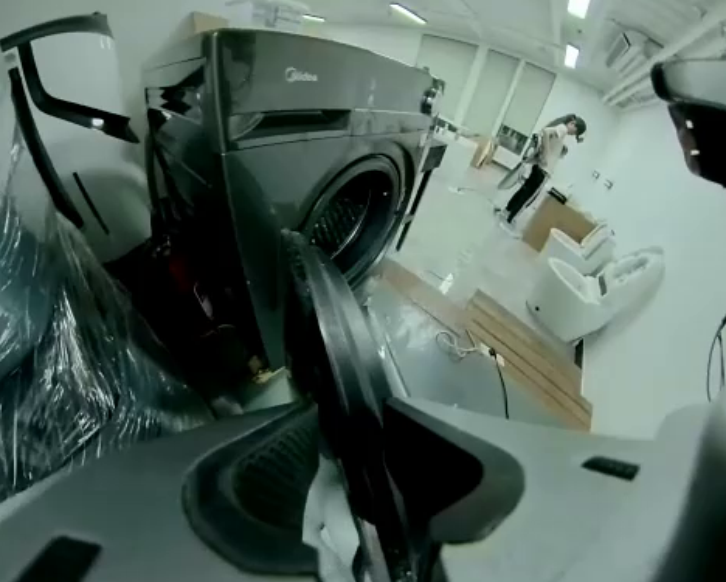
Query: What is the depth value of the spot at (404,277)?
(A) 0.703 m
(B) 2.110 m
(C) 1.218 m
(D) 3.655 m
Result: C
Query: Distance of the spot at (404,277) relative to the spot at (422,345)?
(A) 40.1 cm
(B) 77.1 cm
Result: A
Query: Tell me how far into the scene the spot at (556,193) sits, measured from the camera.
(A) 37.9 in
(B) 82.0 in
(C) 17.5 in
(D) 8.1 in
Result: B
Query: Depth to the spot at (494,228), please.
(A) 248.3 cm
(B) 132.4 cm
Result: A
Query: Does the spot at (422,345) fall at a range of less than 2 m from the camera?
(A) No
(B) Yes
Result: B
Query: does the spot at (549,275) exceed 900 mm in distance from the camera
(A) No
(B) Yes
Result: B
